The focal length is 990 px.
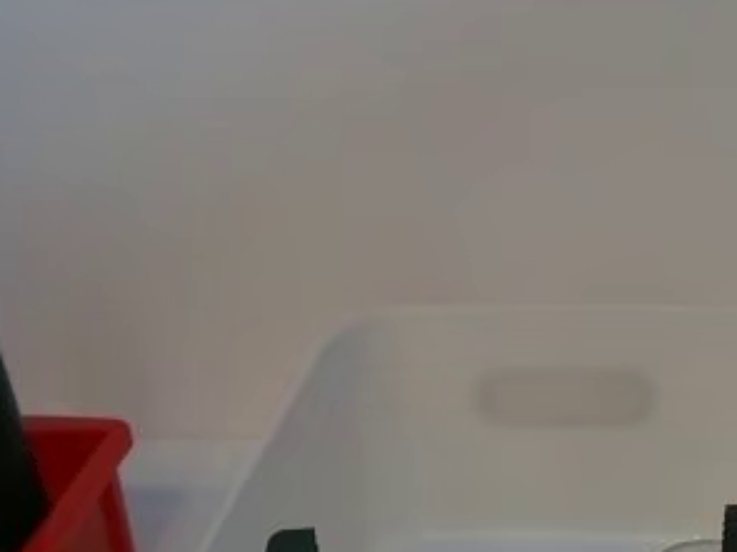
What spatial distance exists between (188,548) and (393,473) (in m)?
0.112

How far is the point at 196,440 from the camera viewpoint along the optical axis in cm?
58.1

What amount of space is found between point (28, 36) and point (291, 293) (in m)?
0.180

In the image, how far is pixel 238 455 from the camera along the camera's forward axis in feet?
1.839

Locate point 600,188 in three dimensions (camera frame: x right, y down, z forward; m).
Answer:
(0.115, -0.043, 0.475)

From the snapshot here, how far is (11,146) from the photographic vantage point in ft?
1.727

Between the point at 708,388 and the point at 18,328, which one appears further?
the point at 18,328

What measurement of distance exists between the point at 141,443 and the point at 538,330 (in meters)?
0.269

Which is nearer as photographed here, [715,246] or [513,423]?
[513,423]

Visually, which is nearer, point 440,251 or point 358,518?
point 358,518

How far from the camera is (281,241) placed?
1.712 feet

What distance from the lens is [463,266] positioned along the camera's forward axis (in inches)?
19.99

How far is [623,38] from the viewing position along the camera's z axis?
44.1 centimetres

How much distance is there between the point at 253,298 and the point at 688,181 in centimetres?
23.6

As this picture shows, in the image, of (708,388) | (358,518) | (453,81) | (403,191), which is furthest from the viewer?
(403,191)

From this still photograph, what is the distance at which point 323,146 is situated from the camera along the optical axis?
19.43 inches

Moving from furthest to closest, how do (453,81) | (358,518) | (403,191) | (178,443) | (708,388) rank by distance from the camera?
(178,443) > (403,191) > (453,81) > (358,518) > (708,388)

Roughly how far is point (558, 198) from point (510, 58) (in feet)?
0.243

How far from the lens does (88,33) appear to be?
49.2 cm

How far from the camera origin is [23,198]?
538 mm

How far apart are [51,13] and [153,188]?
9.7 centimetres

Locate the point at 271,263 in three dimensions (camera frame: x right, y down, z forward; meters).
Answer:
(-0.049, -0.007, 0.528)

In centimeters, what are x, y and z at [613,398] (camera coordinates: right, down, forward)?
(10.8, 5.4, 42.5)
